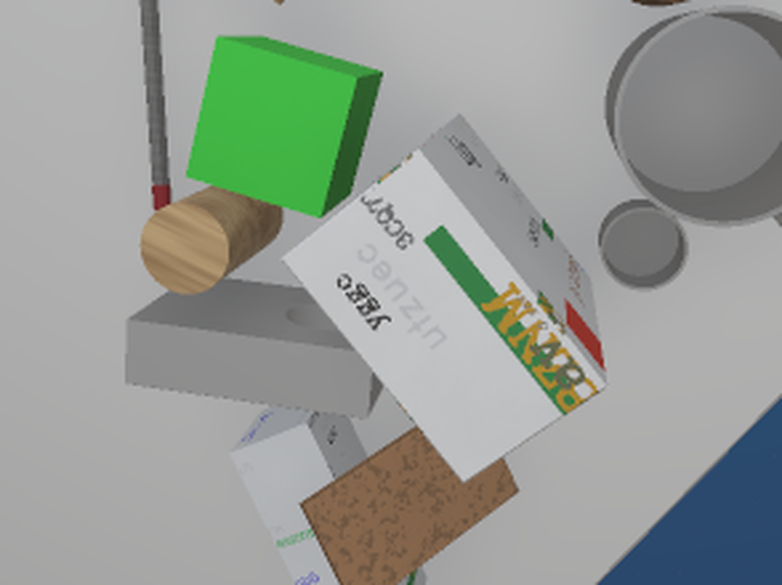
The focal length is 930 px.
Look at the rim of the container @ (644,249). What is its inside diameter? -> 3.3 centimetres
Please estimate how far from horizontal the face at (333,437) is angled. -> 90°
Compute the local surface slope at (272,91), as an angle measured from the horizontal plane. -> 0°
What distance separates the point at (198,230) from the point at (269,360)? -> 5.8 centimetres
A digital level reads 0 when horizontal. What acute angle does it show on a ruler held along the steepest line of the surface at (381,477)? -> 39°
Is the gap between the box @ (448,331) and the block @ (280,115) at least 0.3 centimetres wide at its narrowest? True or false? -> True
